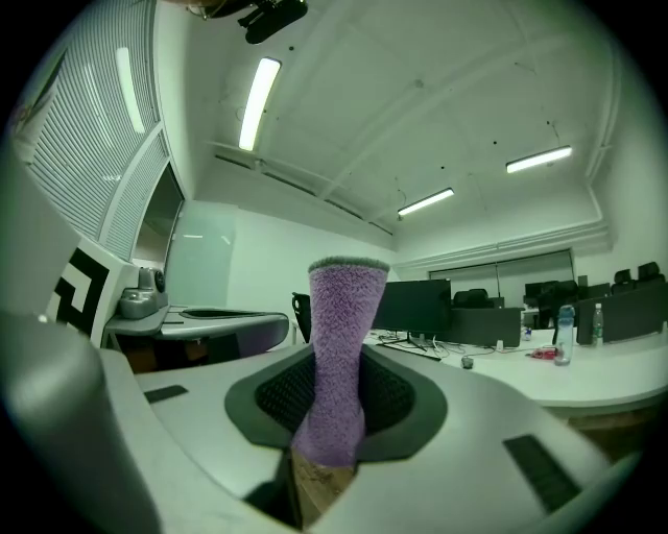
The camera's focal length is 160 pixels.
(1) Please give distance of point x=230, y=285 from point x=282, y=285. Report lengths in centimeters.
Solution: ~88.4 cm
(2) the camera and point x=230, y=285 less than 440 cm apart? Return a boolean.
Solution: True
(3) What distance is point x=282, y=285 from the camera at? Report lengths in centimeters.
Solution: Its depth is about 273.1 cm.
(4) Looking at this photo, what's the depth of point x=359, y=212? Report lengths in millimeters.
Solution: Approximately 4320 mm.
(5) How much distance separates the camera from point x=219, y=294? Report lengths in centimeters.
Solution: Around 204.9 cm.
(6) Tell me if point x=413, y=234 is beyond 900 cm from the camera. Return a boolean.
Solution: False
